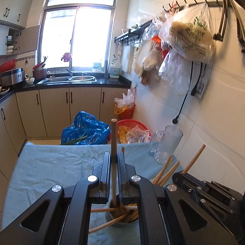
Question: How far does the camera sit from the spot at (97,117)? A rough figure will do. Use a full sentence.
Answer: From where the picture was taken, the spot at (97,117) is about 141 cm away.

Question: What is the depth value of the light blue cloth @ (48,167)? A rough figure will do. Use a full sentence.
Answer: The camera sees the light blue cloth @ (48,167) at a depth of 34 cm.

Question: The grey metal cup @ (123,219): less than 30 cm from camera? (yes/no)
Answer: Yes.

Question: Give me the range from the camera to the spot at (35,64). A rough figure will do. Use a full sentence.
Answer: Measured from the camera, the spot at (35,64) is 121 cm away.

